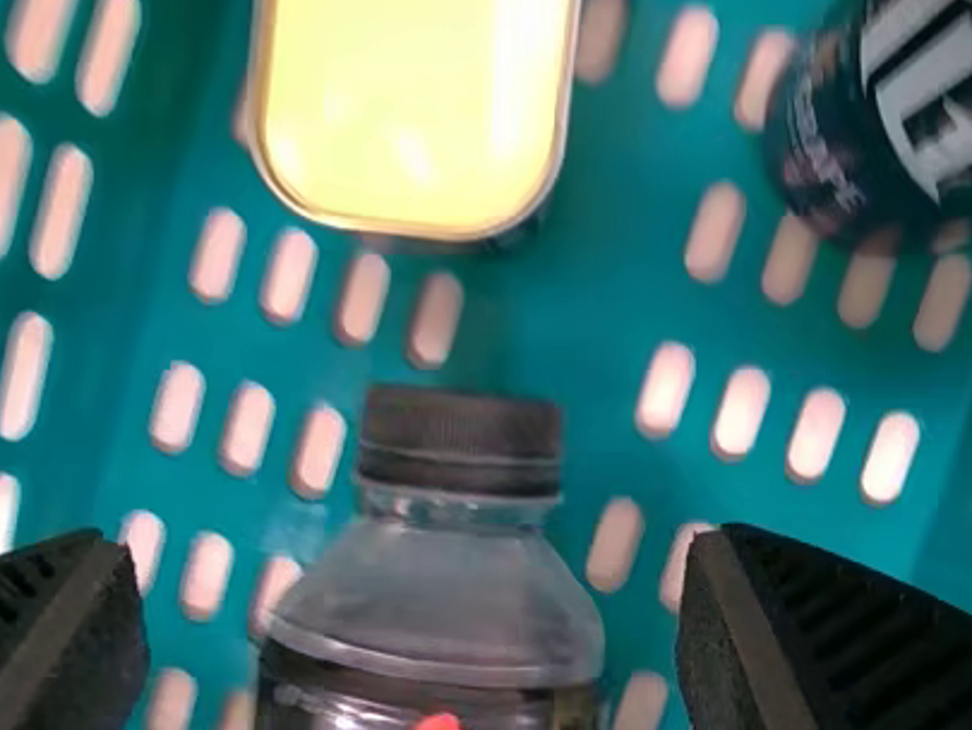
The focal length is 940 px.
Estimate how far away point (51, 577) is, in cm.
10.9
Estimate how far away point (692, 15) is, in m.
0.21
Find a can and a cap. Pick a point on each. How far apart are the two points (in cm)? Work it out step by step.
Can: pixel (411, 70), depth ≈ 16.5 cm
Cap: pixel (426, 438), depth ≈ 16.5 cm
Offset in the image plane ≈ 6.5 cm
Depth offset = 16.5 - 16.5 = 0.0 cm
Straight-line distance = √(offset in the image plane² + depth offset²) = √(6.5² + 0.0²) = 6.5 cm
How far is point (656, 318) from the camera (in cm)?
21.6
